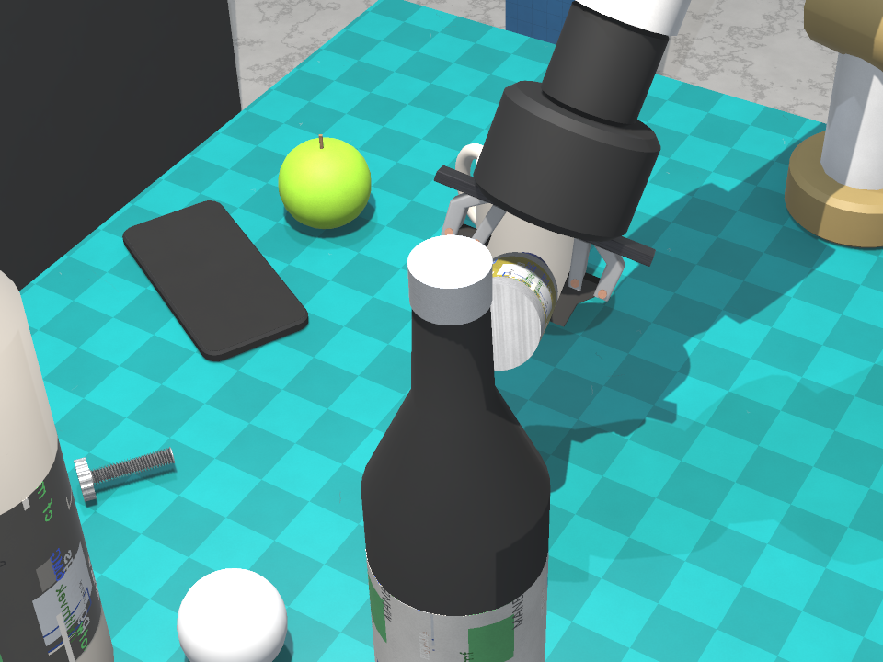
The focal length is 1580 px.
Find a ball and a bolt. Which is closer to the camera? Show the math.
Ball: at (232, 619), depth ≈ 75.6 cm
Bolt: at (118, 470), depth ≈ 87.9 cm
Comparison: 75.6 < 87.9
Closer to the camera: ball
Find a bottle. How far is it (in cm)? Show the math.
Position in the image: (455, 486)
Edges: (375, 448), (536, 448)
Apparent size = 536 - 375 = 161 px
Real size ≈ 6.3 cm
Depth = focal length * real size / apparent size = 1580 * 6.3 / 161 = 61.8 cm
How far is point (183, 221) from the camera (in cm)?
105.9
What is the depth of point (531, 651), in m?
0.668
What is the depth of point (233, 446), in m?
0.912
